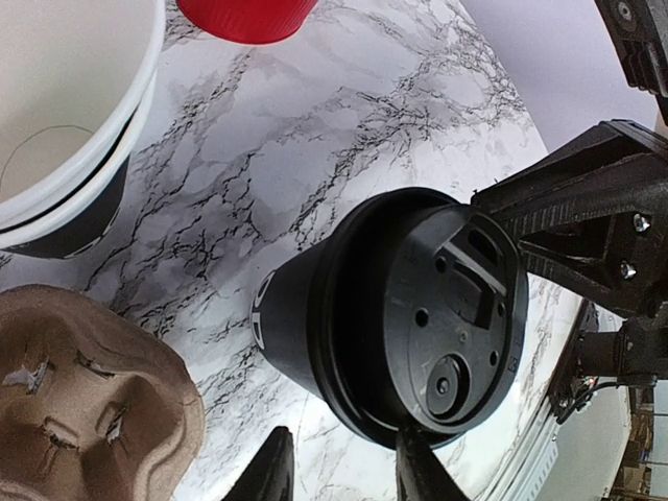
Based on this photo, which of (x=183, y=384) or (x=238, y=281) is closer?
(x=183, y=384)

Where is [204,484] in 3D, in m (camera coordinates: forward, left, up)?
(0.156, 0.075, -0.125)

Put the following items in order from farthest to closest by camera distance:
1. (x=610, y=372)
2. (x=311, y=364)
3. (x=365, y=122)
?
(x=610, y=372), (x=365, y=122), (x=311, y=364)

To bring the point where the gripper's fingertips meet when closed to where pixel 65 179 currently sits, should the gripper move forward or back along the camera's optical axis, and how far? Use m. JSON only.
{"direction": "back", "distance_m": 0.046}

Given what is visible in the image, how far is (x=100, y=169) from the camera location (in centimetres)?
6.4

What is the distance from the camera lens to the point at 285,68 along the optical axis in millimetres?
222

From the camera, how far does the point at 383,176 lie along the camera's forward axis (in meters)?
0.253

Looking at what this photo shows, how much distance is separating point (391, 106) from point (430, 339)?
23.2cm

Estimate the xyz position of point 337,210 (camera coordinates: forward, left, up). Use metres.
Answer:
(0.228, 0.002, 0.031)

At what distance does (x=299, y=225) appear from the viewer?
8.33 inches

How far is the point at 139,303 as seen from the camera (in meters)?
0.157

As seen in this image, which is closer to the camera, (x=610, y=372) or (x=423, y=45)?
(x=423, y=45)

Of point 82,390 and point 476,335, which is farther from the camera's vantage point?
point 82,390

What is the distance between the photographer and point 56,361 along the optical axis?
0.126 meters

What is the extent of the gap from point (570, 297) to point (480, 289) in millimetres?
408

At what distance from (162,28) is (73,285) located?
140 mm

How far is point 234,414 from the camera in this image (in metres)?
0.173

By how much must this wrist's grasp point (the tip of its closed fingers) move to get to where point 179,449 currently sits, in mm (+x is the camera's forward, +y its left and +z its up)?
(26, 67, -25)

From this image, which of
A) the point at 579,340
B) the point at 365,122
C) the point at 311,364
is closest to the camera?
the point at 311,364

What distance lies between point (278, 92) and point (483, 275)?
182 mm

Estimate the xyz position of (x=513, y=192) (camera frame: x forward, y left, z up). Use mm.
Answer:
(133, -72, 27)

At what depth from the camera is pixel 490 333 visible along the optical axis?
10.6 cm

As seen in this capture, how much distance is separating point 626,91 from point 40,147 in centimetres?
61.4

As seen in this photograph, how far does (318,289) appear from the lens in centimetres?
9.1

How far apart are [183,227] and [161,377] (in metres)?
0.083

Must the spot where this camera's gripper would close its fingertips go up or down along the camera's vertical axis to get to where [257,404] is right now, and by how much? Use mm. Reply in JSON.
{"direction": "down", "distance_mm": 29}

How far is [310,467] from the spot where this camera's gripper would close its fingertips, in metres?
0.125
